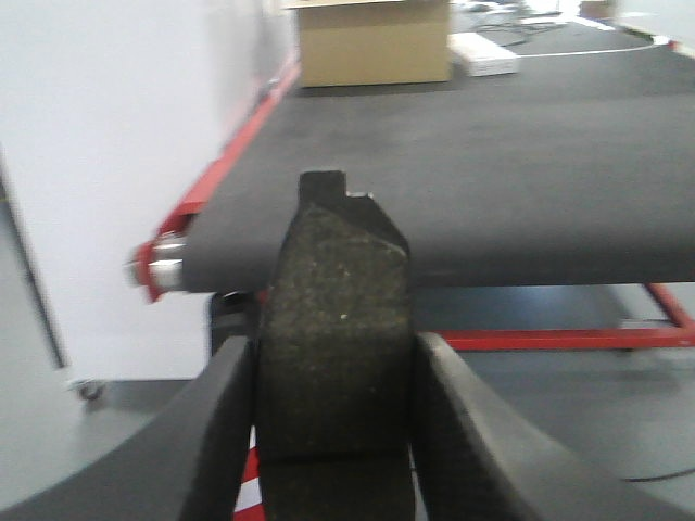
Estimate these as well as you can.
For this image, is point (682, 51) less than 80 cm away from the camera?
no
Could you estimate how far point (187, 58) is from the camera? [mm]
1104
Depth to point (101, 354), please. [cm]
145.7
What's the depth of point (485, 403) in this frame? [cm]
8.9
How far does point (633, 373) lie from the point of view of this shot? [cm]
153.9
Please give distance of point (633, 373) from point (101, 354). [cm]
147.9
